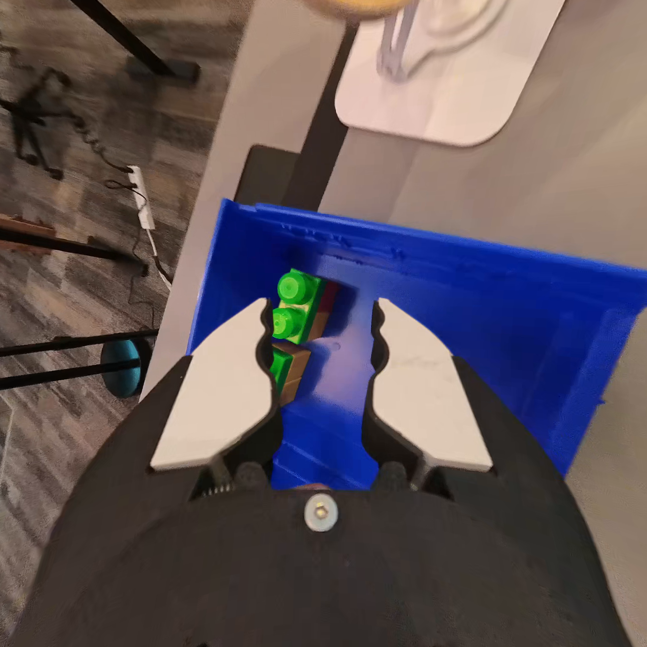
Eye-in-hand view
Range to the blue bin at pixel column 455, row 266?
Around 7.6 in
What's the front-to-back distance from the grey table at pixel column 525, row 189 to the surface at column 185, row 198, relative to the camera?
Around 47.0 in
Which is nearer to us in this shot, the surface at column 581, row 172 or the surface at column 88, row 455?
The surface at column 581, row 172
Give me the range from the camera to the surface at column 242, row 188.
Around 13.4 in
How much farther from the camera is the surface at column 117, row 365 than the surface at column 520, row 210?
Around 49.7 in
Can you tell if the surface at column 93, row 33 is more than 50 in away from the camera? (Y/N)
Y
